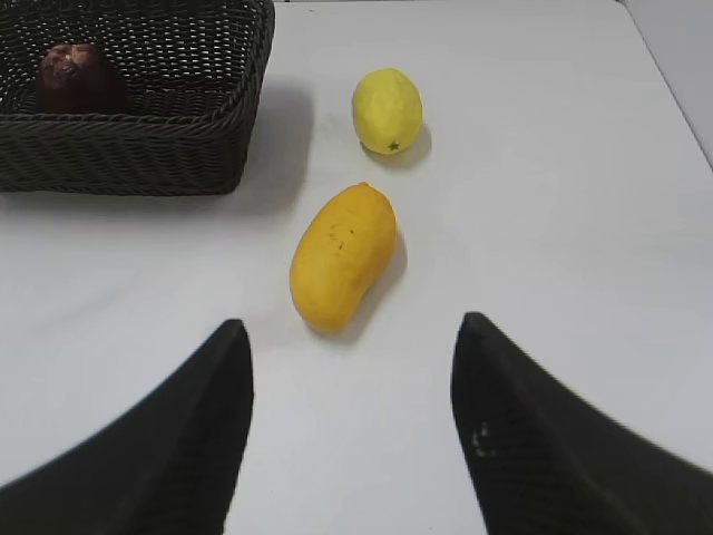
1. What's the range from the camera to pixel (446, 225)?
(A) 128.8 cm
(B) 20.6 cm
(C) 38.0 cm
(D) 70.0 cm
C
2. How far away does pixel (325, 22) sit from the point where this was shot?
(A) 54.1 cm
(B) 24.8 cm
A
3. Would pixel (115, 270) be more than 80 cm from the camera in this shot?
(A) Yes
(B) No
B
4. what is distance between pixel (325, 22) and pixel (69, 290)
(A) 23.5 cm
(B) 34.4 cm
B
